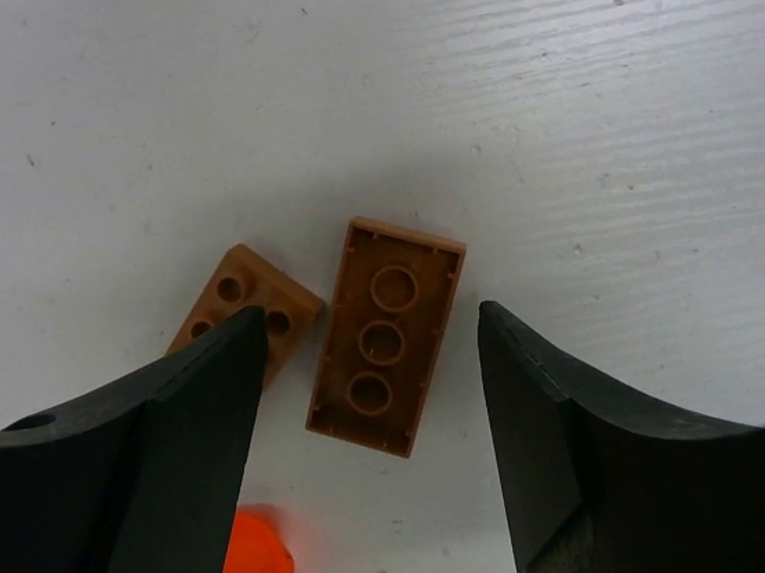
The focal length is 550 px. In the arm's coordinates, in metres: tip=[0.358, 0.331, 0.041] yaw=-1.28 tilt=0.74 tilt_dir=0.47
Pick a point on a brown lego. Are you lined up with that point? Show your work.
Brown lego: at (399, 274)
Where the gripper would land if it went straight down: (373, 312)
Error right in the picture: about 0.008 m
Error up in the picture: about 0.011 m
Picture right, in the arm's axes = (cos(yaw), sin(yaw)) = (cos(-1.28), sin(-1.28)) = (0.287, -0.958)
Picture up, in the arm's axes = (-sin(yaw), cos(yaw)) = (0.958, 0.287)
Move = error right * picture right + error up * picture up = 0.008 * (0.287, -0.958) + 0.011 * (0.958, 0.287) = (0.013, -0.005) m
Target = tip + move = (0.358, 0.331) + (0.013, -0.005) = (0.371, 0.326) m
Length of the move = sqrt(0.013^2 + (-0.005)^2) = 0.014 m
Lined up (within 0.02 m)? 0.014 < 0.02, so yes
